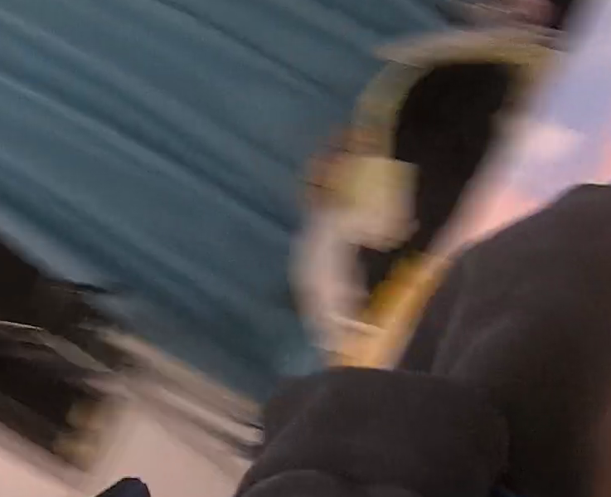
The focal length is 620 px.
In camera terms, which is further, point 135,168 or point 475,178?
point 135,168

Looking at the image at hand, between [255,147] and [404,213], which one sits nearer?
[404,213]

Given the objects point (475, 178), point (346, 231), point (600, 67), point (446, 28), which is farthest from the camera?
point (446, 28)

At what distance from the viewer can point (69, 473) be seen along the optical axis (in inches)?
73.70

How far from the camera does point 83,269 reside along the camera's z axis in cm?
152.7

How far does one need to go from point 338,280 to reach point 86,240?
0.74 m

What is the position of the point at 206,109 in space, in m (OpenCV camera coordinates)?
(-0.256, -0.362, 1.564)

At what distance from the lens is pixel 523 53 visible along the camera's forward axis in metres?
1.10

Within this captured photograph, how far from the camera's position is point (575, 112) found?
0.46m

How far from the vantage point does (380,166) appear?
117.6 cm

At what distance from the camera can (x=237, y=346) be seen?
167.3cm

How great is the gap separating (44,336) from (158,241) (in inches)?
16.44

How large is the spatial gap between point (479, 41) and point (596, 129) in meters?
0.81

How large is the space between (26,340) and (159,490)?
0.80 meters

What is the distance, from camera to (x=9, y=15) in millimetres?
1470

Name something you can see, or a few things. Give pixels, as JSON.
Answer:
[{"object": "trouser leg", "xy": [545, 303]}]

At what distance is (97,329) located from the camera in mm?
1346

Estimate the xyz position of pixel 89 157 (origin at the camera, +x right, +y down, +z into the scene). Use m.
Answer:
(-0.569, -0.253, 1.562)
